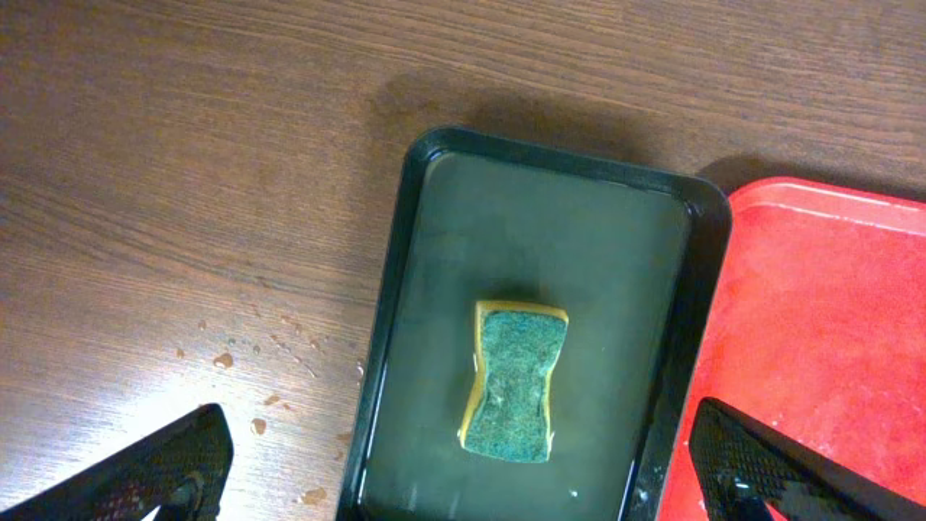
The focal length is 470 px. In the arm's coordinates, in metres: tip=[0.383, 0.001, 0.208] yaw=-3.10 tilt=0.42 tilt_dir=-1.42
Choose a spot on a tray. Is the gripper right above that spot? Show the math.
Tray: at (531, 223)
Spot straight below the gripper: (479, 304)
Offset right in the image ≈ 0.033 m
Offset up in the image ≈ 0.052 m
Image right, in the arm's axes = (cos(yaw), sin(yaw)) = (cos(-3.10), sin(-3.10)) = (-0.999, -0.042)
Image up, in the arm's axes = (-sin(yaw), cos(yaw)) = (0.042, -0.999)
Move = offset right × image right + offset up × image up = 0.033 × (-0.999, -0.042) + 0.052 × (0.042, -0.999) = (-0.031, -0.053) m
Goal = tip + move = (0.383, 0.001) + (-0.031, -0.053) = (0.352, -0.052) m
Distance to move = √((-0.031)² + (-0.053)²) = 0.061 m
Lined up (within 0.02 m)? 0.061 ≥ 0.02, so no
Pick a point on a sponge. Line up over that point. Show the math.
Sponge: at (507, 434)
Spot straight below the gripper: (479, 304)
Offset right in the image ≈ 0.019 m
Offset up in the image ≈ -0.079 m
Image right, in the arm's axes = (cos(yaw), sin(yaw)) = (cos(-3.10), sin(-3.10)) = (-0.999, -0.042)
Image up, in the arm's axes = (-sin(yaw), cos(yaw)) = (0.042, -0.999)
Move = offset right × image right + offset up × image up = 0.019 × (-0.999, -0.042) + (-0.079) × (0.042, -0.999) = (-0.022, 0.078) m
Goal = tip + move = (0.383, 0.001) + (-0.022, 0.078) = (0.361, 0.079) m
Distance to move = √((-0.022)² + 0.078²) = 0.081 m
Already lined up (within 0.02 m)? 0.081 ≥ 0.02, so no
